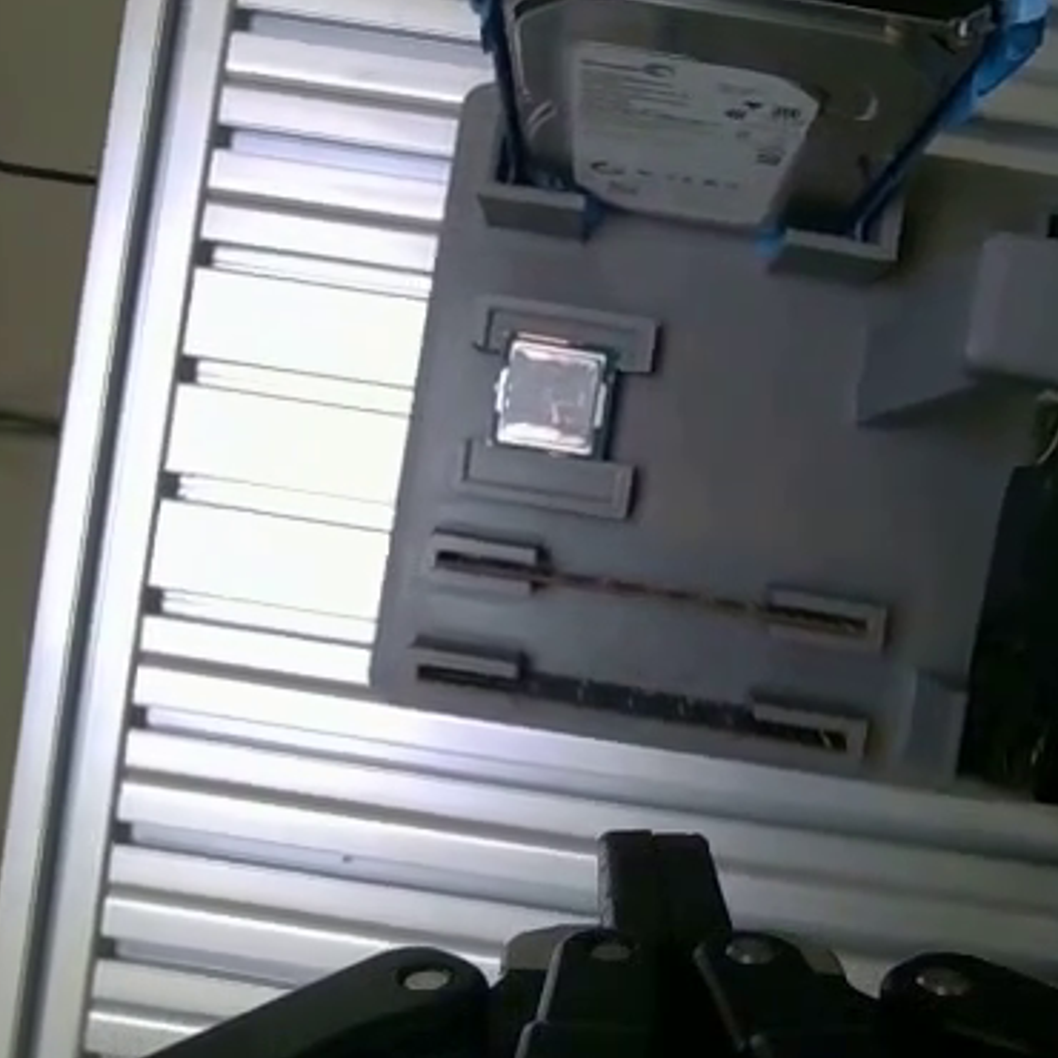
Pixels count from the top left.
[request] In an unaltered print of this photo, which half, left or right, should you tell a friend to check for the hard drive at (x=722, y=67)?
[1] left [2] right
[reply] 2
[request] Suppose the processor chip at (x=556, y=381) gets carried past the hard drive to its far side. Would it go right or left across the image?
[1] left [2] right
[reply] 2
